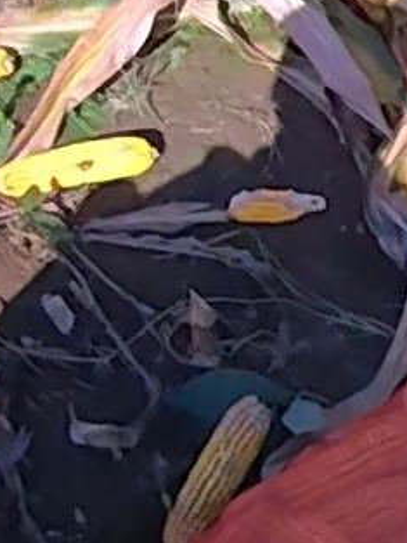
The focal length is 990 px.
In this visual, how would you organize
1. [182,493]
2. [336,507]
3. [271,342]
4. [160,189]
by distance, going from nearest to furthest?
1. [336,507]
2. [182,493]
3. [271,342]
4. [160,189]

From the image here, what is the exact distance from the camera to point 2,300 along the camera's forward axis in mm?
1184

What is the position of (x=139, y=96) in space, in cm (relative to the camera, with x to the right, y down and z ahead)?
(-9.5, -25.8, 145.1)

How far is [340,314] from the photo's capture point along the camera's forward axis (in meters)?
1.20

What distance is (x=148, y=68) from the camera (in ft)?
4.80

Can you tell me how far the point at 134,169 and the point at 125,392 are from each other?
1.097 feet

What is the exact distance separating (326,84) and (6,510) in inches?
28.09

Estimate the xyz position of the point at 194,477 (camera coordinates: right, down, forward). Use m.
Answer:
(-0.009, 0.206, 0.988)

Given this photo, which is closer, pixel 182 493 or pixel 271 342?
pixel 182 493

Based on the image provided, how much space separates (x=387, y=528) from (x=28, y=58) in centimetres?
94.3

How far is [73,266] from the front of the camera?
119.2 cm

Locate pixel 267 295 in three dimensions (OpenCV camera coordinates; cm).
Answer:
(7.7, 2.9, 119.9)

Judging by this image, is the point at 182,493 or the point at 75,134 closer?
the point at 182,493

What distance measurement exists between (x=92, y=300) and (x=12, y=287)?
0.10 meters

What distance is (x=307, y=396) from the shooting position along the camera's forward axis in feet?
3.57

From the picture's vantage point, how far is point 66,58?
143.3 cm

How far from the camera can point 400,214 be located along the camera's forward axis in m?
1.25

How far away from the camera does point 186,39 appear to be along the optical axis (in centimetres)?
152.7

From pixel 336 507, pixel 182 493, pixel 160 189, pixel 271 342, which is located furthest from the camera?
pixel 160 189

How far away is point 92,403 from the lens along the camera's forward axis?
3.689ft

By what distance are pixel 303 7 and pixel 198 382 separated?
1.735 ft

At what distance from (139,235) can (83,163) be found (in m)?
0.15
